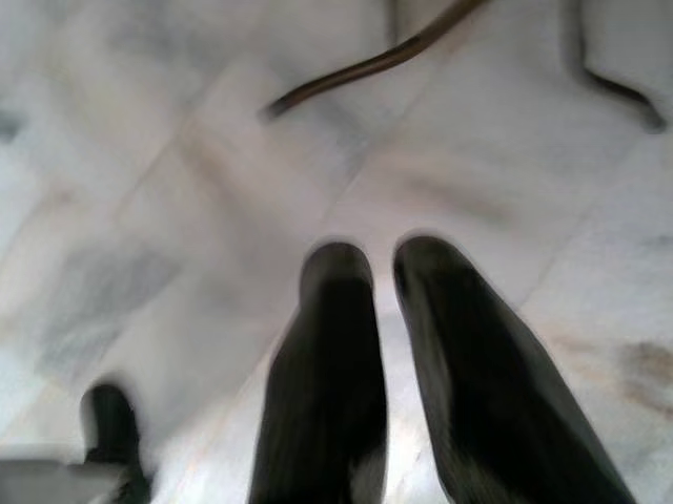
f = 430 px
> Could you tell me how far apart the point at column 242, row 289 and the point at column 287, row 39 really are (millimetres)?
approx. 462 mm
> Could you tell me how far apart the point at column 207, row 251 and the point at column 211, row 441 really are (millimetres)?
approx. 285 mm
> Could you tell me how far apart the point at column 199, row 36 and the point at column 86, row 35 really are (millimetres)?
approx. 237 mm
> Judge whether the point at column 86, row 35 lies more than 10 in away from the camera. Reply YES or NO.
YES
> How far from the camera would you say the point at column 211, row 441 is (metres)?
approx. 0.63 m
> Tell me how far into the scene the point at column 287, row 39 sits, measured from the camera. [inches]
approx. 30 in
